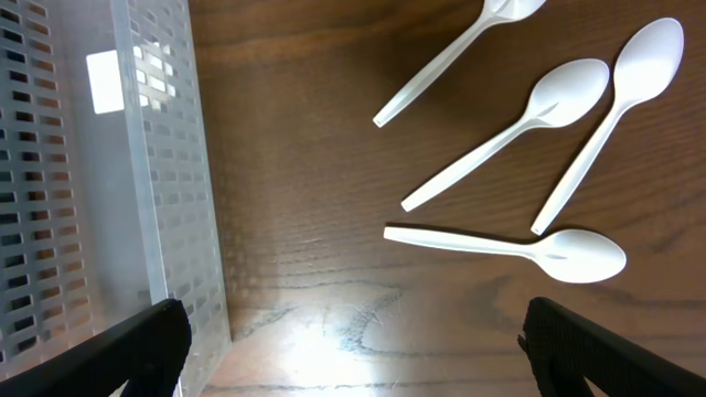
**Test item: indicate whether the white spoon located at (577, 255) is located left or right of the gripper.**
I'm going with right.

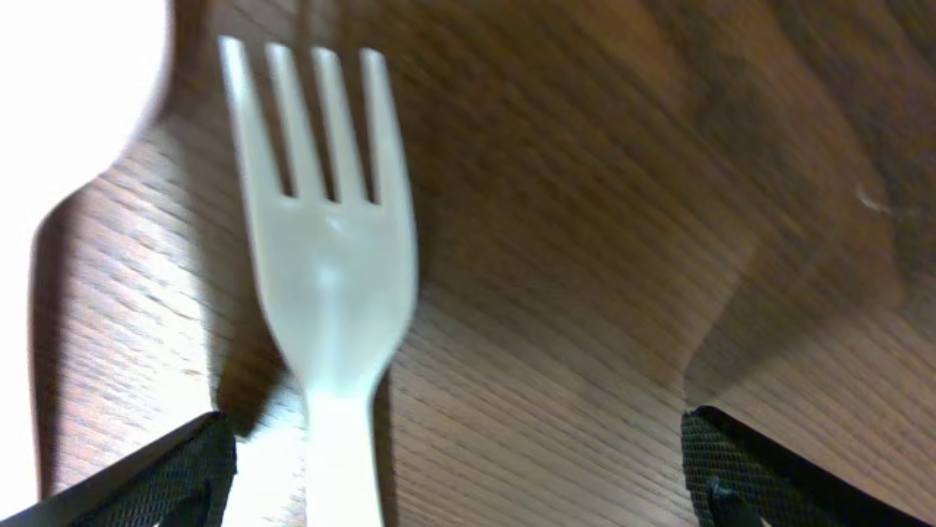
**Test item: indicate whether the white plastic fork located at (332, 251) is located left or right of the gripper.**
I'm going with left.

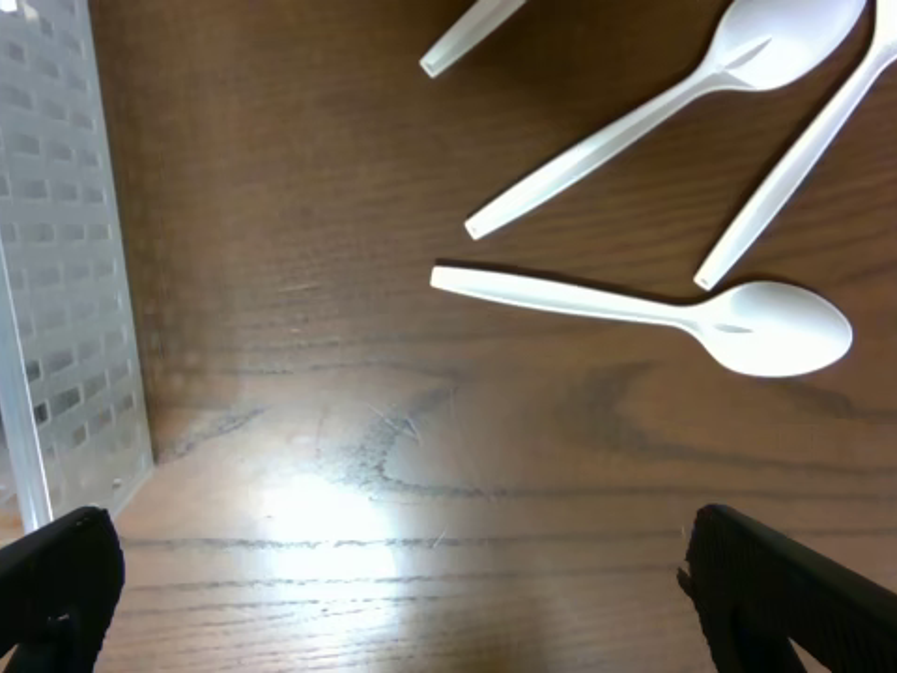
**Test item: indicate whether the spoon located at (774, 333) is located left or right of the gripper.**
I'm going with right.

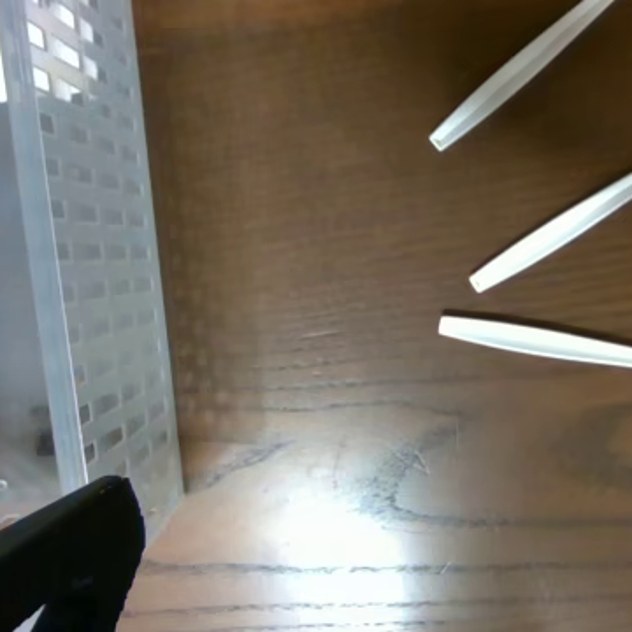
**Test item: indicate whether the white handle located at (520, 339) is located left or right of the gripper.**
I'm going with right.

